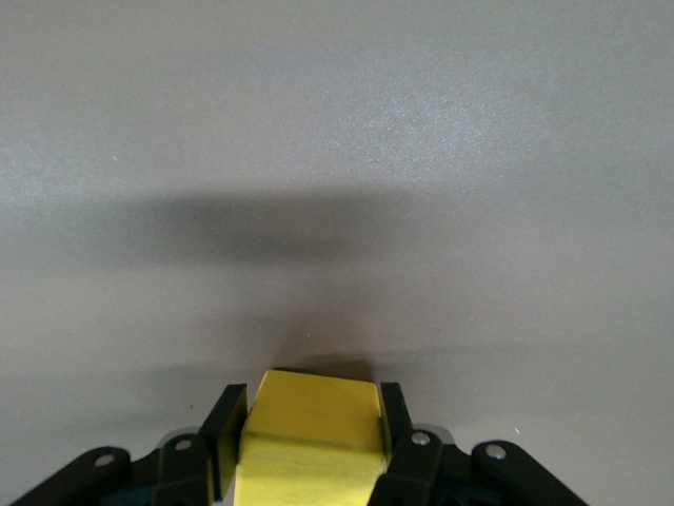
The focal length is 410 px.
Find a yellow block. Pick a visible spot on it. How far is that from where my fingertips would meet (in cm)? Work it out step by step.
Where the fingertips would meet: at (312, 403), depth ~ 16.4 cm
Yellow block: at (312, 450), depth ~ 13.0 cm
Ahead = object depth - fingertip depth = 13.0 - 16.4 = -3.4 cm
Right of the fingertips ~ 0.2 cm
Down from the fingertips ~ 0.3 cm
Total distance = sqrt(ahead**2 + right**2 + down**2) = sqrt((-3.4)**2 + 0.2**2 + 0.3**2) = 3.4 cm
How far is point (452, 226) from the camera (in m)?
0.167
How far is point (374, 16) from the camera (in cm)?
15.3
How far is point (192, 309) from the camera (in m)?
0.175
